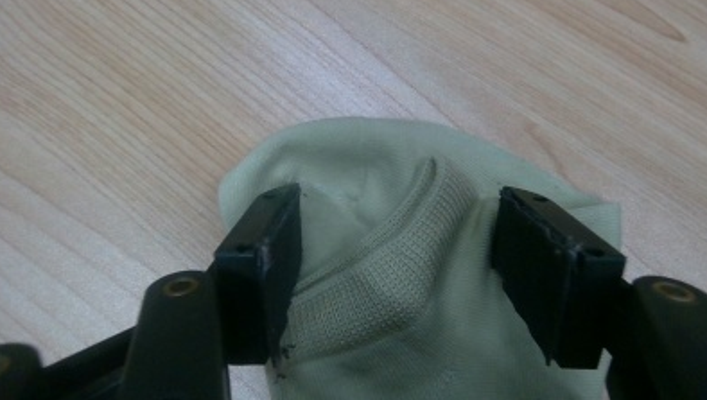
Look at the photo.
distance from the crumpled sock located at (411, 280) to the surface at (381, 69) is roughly 7.0 cm
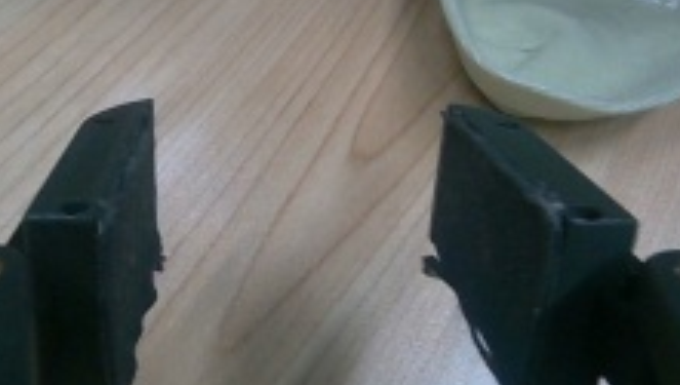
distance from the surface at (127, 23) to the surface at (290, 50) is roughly 4.0 cm
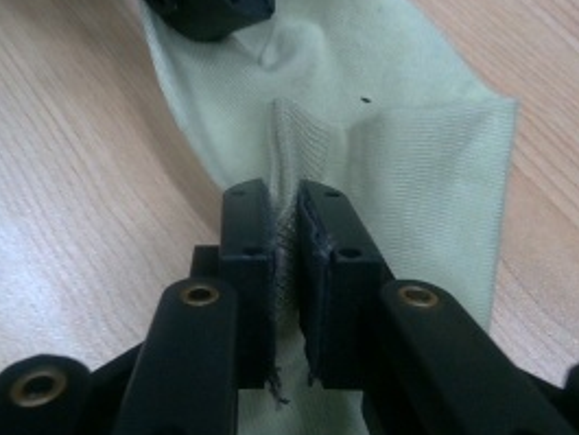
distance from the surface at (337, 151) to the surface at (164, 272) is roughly 4.9 cm
